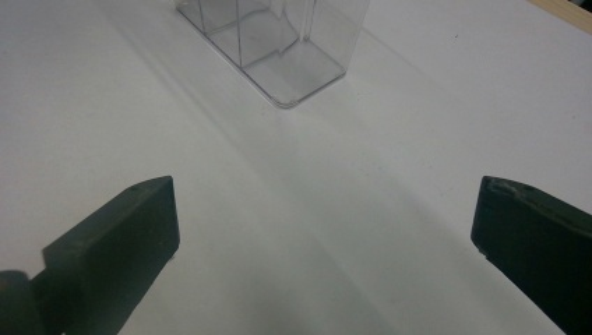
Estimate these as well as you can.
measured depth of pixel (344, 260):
14.2 cm
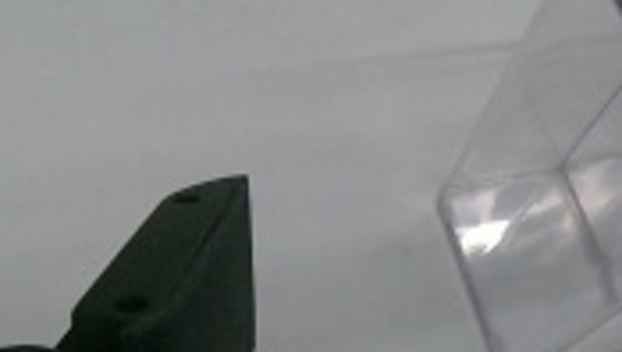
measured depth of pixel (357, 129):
23.1 cm
